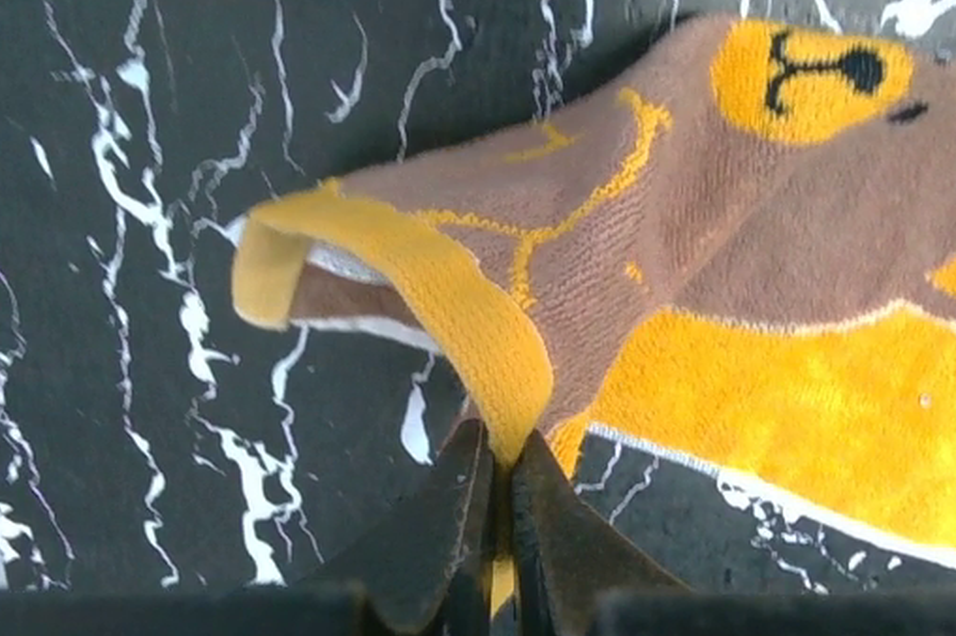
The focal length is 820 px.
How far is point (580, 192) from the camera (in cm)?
18.2
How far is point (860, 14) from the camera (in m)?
0.196
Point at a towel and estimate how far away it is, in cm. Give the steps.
Location: (876, 275)
Endpoints: (776, 483), (904, 46)
Span in pixels = √((904 − 776)² + (483 − 46)²) = 455 px
Actual span ≈ 12.5 cm
Depth = focal length × actual span ÷ span in pixels = 820 × 12.5 ÷ 455 = 22.5 cm
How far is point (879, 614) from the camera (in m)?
0.033
